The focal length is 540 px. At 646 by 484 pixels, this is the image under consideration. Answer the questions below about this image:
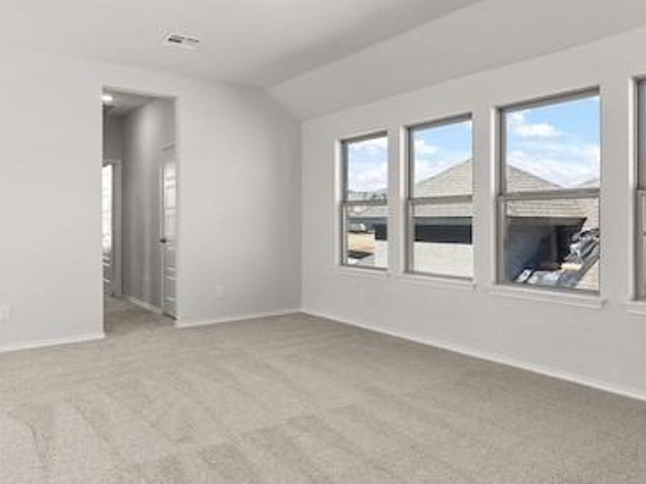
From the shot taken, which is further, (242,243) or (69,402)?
(242,243)

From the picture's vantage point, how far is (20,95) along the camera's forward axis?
4693mm

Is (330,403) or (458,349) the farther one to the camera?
(458,349)

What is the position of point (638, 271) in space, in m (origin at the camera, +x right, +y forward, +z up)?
(2.09, 3.57, -0.19)

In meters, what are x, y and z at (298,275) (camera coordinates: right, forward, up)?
(-0.30, 6.61, -0.40)

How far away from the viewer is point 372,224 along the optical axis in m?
5.83

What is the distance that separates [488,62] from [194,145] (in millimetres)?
3079

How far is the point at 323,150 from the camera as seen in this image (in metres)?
6.24

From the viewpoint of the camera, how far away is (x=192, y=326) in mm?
5688

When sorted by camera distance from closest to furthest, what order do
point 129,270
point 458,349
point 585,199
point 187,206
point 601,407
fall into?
point 601,407 < point 585,199 < point 458,349 < point 187,206 < point 129,270

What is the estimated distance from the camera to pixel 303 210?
260 inches

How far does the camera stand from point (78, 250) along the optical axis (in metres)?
5.06

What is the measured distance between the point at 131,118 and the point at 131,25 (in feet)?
12.1

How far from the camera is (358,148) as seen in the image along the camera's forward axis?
600cm

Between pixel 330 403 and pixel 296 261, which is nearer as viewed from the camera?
pixel 330 403

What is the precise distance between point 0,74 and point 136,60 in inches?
44.6

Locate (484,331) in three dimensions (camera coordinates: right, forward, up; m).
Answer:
(1.33, 4.45, -0.73)

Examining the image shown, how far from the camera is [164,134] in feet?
21.3

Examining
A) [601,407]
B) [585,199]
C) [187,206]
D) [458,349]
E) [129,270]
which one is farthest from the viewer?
[129,270]

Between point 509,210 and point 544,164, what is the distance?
0.47 metres

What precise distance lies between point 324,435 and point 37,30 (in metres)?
3.75

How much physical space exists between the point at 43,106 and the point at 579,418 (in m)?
4.85

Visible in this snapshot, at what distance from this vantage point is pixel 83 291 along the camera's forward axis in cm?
510
